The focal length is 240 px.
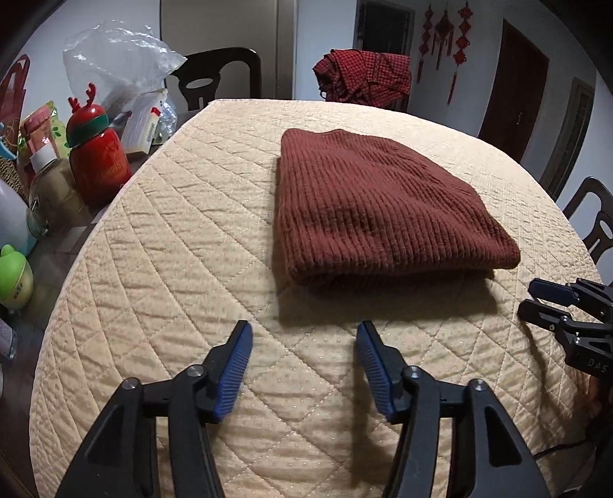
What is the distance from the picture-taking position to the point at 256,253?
15.3cm

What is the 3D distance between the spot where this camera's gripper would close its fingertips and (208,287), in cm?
6.0

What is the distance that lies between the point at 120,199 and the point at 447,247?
29.6 cm

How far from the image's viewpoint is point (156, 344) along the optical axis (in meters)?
0.108

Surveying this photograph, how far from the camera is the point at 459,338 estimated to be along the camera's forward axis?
0.119 meters

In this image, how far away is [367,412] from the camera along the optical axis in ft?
0.306

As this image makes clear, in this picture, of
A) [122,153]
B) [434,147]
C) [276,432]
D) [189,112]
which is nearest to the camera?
[276,432]

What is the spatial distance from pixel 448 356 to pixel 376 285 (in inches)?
2.53

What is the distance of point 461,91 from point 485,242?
2.612 metres

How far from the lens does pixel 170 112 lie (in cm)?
30.5

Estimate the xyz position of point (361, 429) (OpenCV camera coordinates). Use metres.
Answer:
(0.028, 0.078, 0.088)

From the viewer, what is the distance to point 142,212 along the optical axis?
0.180 metres

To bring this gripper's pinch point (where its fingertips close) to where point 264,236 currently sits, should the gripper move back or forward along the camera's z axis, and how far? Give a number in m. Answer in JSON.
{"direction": "forward", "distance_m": 0.033}

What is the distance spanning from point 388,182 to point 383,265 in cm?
7.1

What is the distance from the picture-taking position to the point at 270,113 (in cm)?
38.0

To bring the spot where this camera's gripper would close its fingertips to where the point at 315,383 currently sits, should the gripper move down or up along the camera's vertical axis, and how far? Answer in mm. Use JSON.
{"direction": "down", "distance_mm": 23}

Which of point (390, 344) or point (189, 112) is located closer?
point (390, 344)

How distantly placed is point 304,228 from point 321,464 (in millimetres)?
118

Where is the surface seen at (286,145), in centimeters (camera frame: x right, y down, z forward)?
(-1.4, -10.6, 19.4)

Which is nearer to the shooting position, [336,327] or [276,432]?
[276,432]

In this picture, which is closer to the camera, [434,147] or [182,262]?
[182,262]

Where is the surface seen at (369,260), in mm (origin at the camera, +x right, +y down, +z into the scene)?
(34, -1, 117)

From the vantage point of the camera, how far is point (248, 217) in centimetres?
17.6

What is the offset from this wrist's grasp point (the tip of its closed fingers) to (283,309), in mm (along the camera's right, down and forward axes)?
(-10, -9, -2)

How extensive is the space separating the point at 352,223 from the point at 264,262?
6.0cm

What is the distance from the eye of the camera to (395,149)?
193mm

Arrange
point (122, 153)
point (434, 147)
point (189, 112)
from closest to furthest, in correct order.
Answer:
point (122, 153)
point (434, 147)
point (189, 112)
